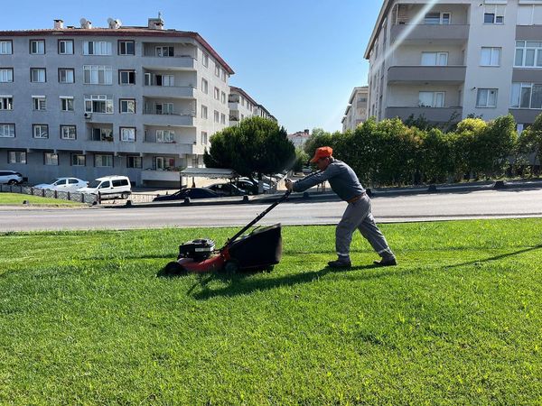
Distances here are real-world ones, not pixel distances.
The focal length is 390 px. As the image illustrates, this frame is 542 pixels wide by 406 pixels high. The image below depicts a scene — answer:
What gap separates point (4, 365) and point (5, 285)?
2.36 m

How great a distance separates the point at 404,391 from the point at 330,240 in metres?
5.18

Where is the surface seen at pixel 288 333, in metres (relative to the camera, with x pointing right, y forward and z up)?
(0.17, 3.69, -1.24)

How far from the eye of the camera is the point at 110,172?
3922 centimetres

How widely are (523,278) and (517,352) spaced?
2007 mm

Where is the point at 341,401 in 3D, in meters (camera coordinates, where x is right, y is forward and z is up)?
(0.50, 2.72, -1.40)

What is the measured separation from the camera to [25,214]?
59.9 ft

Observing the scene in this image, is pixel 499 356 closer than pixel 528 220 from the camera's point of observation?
Yes

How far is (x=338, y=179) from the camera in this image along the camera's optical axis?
540cm

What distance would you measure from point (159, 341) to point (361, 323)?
1.94m

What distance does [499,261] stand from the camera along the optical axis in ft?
18.7

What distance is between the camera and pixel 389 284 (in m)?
4.76

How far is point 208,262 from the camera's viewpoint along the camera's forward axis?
5504mm

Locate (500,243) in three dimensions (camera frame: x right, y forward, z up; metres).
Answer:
(4.20, 7.08, -0.73)

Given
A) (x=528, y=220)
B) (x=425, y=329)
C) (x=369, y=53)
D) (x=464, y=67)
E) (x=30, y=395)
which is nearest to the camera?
(x=30, y=395)

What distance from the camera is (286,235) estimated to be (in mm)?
8531

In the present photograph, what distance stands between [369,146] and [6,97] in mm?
36309

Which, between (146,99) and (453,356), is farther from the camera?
(146,99)

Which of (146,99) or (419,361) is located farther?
(146,99)

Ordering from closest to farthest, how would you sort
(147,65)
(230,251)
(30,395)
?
(30,395)
(230,251)
(147,65)

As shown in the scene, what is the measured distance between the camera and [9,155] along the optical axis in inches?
1577

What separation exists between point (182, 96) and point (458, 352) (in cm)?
3729

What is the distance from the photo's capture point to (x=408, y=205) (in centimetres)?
1566
